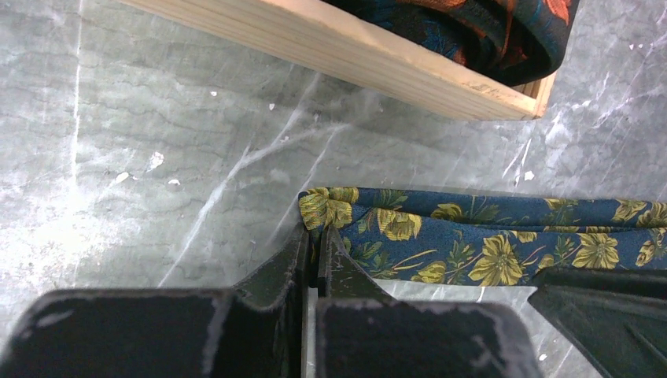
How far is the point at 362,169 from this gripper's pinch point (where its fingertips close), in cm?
3.7

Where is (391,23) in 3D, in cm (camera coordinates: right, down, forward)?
(1.9, -5.4, 10.9)

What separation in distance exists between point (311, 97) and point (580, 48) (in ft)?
0.594

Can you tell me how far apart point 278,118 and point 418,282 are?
0.383 feet

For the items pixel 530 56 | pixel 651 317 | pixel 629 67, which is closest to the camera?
pixel 530 56

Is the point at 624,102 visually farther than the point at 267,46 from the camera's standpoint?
Yes

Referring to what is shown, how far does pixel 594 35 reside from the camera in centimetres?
21.2

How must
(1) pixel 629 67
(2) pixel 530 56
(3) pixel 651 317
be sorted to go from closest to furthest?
(2) pixel 530 56 < (3) pixel 651 317 < (1) pixel 629 67

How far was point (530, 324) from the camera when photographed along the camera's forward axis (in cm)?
23.6

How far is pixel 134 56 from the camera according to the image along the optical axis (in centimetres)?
11.8

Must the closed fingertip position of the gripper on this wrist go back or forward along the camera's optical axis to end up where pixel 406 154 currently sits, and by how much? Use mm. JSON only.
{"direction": "forward", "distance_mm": 21}

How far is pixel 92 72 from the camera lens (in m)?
0.115

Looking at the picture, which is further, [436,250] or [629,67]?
[629,67]

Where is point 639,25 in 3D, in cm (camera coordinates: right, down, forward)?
(20.8, -11.2, 22.8)

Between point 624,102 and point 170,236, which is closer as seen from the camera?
point 170,236

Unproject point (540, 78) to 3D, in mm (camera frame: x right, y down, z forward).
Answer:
(75, -41, 121)

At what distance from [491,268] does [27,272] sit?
0.213 metres

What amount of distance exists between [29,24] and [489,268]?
0.227 meters

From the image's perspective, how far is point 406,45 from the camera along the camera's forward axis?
0.105m

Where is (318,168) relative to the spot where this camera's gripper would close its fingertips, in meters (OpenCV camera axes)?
(0.000, -0.028, 0.004)

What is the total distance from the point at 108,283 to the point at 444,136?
0.543 ft

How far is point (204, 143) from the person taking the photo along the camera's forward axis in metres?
0.133

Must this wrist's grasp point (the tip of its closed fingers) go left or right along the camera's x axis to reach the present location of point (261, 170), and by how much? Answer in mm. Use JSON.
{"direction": "left", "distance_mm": 24}

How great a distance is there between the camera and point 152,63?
121 mm

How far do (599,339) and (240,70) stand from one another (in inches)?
7.61

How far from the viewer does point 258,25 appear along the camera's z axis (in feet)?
0.347

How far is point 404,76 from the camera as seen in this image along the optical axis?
0.403 feet
